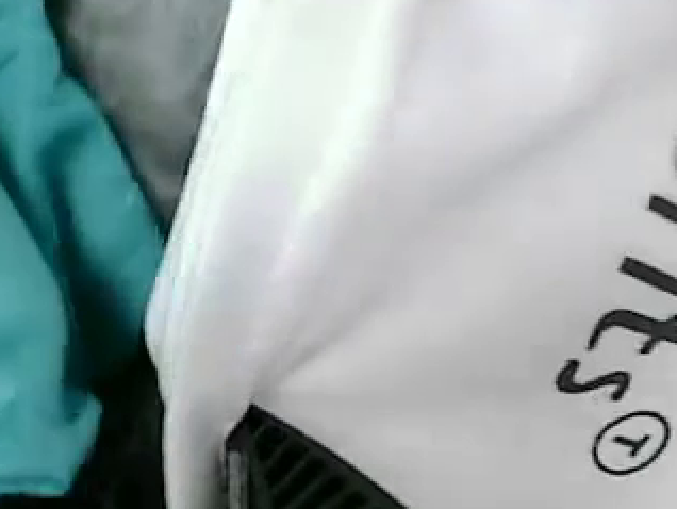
1. Taking depth into account, what's the distance between the surface at [407, 81] and the surface at [646, 122]?
3.4 cm
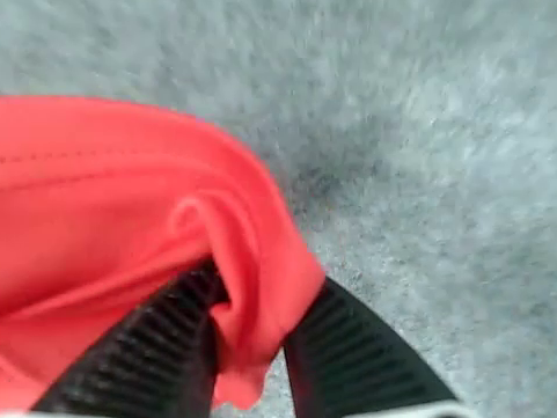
2. Taking depth into account, what's the distance between the surface at [108, 68] and the surface at [140, 261]?
a: 12.4 cm b: 22.3 cm c: 7.0 cm
c
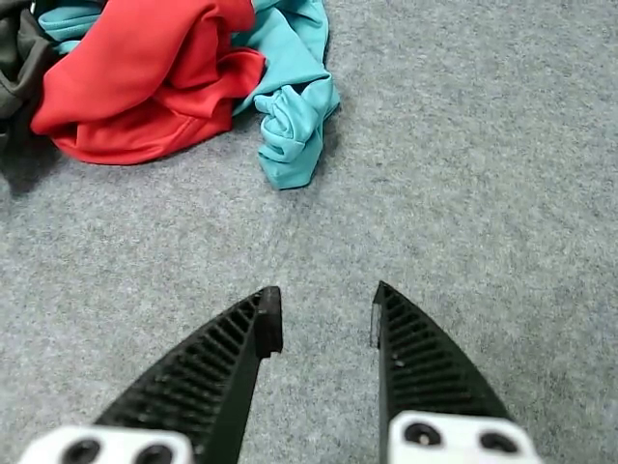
3. Taking depth into account, what's the distance between the gray mat at [502, 192] and the surface at [548, 148]?
a: 5.4 cm b: 2.5 cm
a
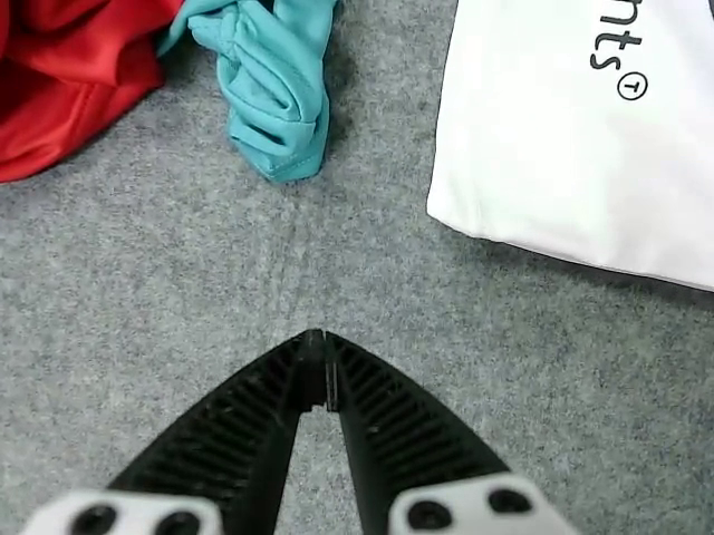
4. Taking depth into account, what's the distance between the red shirt at [67, 67] and the crumpled teal shirt at [273, 90]?
a: 9.7 cm b: 13.9 cm
a
